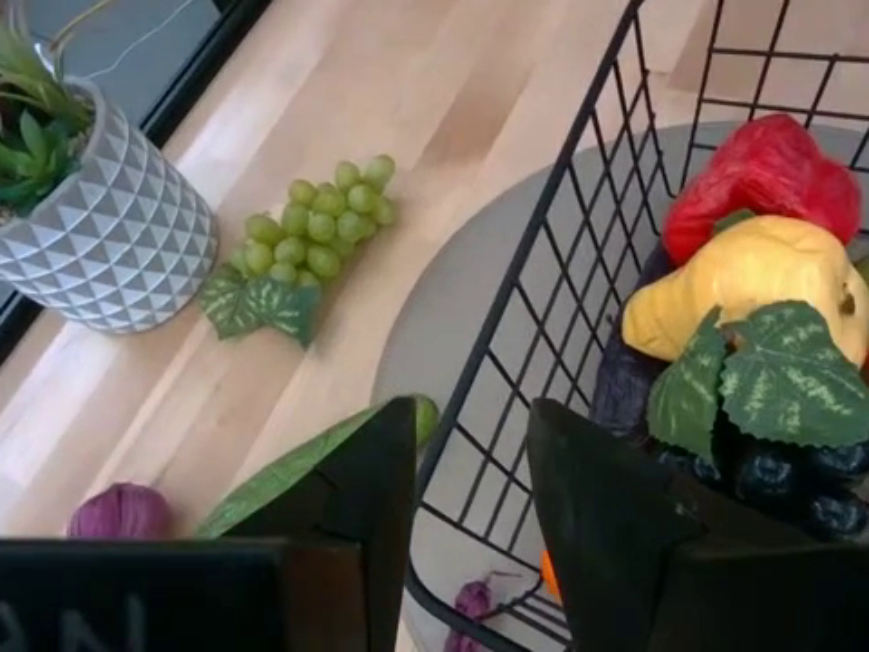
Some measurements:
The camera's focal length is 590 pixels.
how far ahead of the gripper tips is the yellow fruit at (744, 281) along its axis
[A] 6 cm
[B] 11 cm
[B]
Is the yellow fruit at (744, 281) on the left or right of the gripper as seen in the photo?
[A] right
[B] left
[A]
